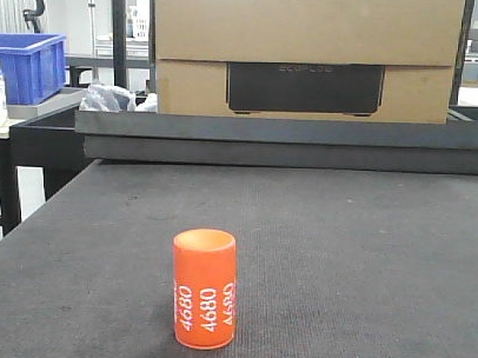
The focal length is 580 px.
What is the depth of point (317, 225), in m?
0.686
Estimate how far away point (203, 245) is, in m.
0.407
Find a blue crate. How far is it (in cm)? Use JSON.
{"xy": [38, 68], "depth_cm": 160.5}
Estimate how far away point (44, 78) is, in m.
1.663
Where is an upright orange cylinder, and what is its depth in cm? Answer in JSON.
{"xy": [204, 290], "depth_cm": 40.9}
